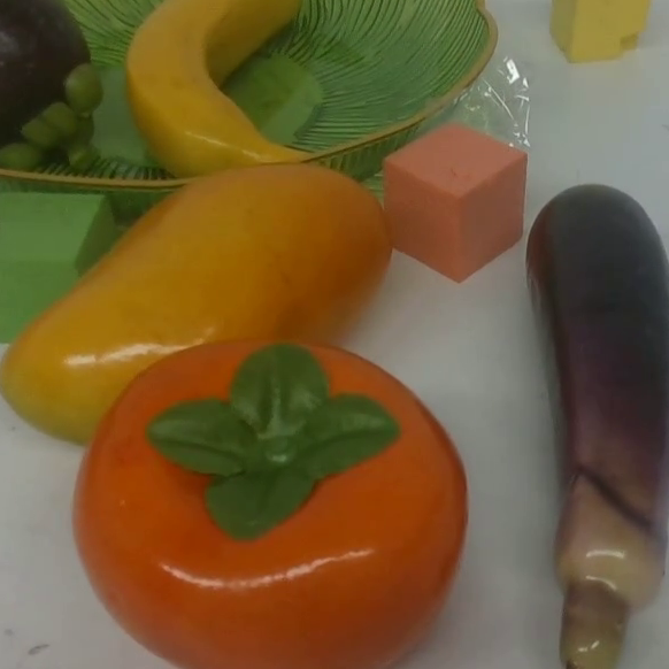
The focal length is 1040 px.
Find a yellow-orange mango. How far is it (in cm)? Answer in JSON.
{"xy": [202, 293], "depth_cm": 27.3}
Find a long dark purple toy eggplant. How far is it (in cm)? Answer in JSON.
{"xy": [605, 338], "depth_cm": 28.1}
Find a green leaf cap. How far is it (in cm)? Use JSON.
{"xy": [271, 522], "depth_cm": 20.8}
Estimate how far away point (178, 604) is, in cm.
20.5
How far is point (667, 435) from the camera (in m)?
0.267
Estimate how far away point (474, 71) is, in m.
0.391
